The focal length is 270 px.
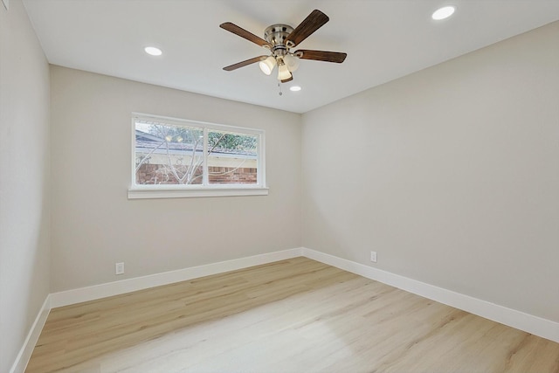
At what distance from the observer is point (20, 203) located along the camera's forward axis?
69.5 inches

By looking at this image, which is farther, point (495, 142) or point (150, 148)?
point (150, 148)

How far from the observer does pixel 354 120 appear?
3.65 m

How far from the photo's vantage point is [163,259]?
3.29 metres

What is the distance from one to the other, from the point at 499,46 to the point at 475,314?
242 cm

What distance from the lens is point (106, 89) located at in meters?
2.94

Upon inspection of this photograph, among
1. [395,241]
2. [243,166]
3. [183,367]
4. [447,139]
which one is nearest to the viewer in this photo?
[183,367]

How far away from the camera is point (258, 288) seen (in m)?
3.15

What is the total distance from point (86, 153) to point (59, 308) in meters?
1.60

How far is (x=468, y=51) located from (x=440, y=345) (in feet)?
8.44

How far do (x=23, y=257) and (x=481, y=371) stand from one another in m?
3.18

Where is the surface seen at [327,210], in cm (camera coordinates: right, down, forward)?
(74, 38, 410)

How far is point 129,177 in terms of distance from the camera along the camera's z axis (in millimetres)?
3086

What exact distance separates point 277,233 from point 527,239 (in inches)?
118

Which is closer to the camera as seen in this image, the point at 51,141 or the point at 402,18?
the point at 402,18

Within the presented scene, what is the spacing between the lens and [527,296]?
7.18 feet

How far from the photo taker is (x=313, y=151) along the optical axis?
14.2ft

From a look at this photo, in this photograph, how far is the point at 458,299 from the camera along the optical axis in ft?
8.54

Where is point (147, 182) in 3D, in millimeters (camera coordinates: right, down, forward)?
(-1645, -54, 3297)

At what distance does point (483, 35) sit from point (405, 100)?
0.92 meters

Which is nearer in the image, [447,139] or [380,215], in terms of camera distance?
[447,139]

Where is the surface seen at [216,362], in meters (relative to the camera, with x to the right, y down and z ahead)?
(-0.44, 1.23, 1.85)

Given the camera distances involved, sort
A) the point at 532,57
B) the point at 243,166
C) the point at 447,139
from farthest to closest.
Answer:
the point at 243,166, the point at 447,139, the point at 532,57
